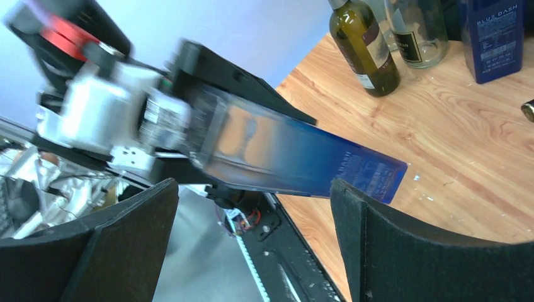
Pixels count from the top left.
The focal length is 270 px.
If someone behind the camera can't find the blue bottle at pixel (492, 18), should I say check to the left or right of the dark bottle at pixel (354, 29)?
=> right
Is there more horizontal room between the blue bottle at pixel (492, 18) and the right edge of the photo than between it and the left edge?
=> no
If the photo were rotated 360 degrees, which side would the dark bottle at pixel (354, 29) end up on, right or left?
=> right
